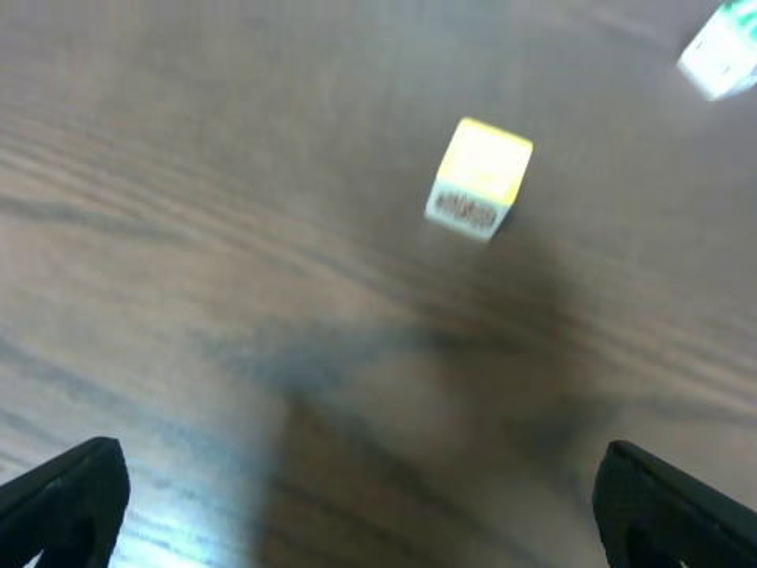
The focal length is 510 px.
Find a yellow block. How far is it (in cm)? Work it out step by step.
Position in the image: (488, 155)
Edges: (449, 147), (522, 175)
Size in pixels = √((522 − 449)² + (175 − 147)²) = 78 px
True size ≈ 2.9 cm
Distance = focal length × true size ÷ size in pixels = 510 × 2.9 ÷ 78 = 19.0 cm
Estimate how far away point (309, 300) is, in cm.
20.0
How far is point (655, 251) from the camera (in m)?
0.218
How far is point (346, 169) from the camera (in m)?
0.223
